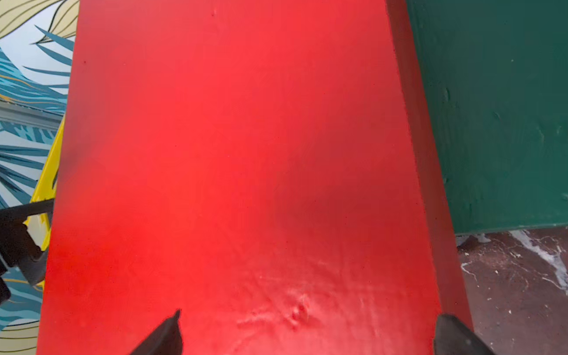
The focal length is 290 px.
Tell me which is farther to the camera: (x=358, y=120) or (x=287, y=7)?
(x=287, y=7)

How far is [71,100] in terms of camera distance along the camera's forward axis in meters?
0.27

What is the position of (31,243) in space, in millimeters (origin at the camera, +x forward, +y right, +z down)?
(271, -212, 51)

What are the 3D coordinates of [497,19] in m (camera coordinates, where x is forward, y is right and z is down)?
(0.192, 0.151, -0.104)

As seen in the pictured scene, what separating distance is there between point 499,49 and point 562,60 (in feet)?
0.12

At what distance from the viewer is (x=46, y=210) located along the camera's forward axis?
0.27m

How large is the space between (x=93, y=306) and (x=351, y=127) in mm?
211

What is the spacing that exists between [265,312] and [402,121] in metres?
0.11

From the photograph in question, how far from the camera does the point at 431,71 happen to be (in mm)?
217

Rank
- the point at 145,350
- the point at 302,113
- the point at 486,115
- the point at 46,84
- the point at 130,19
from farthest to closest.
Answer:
the point at 46,84 → the point at 130,19 → the point at 486,115 → the point at 302,113 → the point at 145,350

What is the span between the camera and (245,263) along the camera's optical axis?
164 mm

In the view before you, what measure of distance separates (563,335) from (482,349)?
0.26 meters

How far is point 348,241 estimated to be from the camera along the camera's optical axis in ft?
0.45

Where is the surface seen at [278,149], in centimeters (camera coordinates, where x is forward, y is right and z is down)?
(16.2, -0.2, -1.4)

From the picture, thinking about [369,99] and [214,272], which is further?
[214,272]

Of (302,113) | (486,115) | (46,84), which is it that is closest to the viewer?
(302,113)

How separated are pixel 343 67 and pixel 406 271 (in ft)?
0.32

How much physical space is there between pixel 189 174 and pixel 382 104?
124mm

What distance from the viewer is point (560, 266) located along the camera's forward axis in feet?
0.80

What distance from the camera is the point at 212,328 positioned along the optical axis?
16.9cm

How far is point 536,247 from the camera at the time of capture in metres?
0.25

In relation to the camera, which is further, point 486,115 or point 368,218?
point 486,115

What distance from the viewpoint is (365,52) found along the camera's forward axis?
0.14 m
